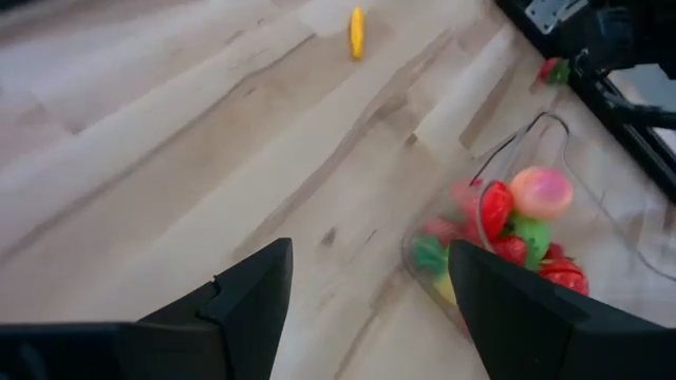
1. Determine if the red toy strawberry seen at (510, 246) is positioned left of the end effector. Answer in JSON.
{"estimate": false}
